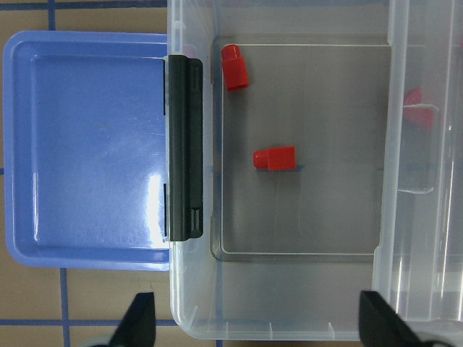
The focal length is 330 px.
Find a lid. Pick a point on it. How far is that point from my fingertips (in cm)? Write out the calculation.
Where the fingertips would meet: pixel (259, 294), depth ≈ 16.0 cm
Lid: pixel (84, 119), depth ≈ 49.3 cm
Forward = object depth - fingertip depth = 49.3 - 16.0 = 33.3 cm
Right of the fingertips ≈ -23.3 cm
Down from the fingertips ≈ -13.7 cm
Straight-line distance = √(forward² + right² + down²) = √(33.3² + (-23.3)² + (-13.7)²) = 42.9 cm
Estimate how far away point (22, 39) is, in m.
0.462
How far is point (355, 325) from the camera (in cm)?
35.0
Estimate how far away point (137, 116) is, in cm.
49.3
